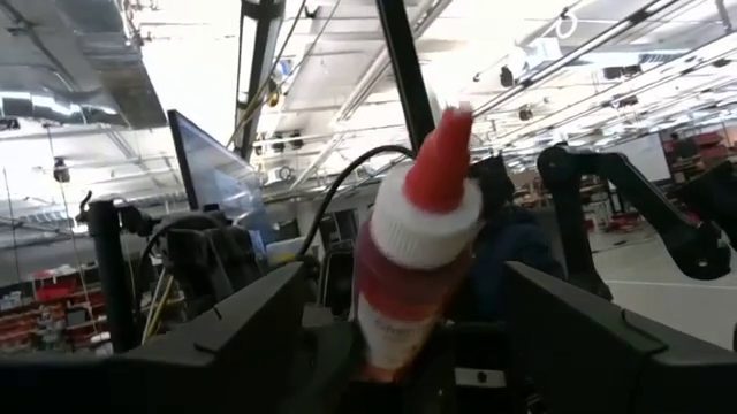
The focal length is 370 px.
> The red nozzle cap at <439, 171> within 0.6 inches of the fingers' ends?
no
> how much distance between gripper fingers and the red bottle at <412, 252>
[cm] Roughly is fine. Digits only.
2
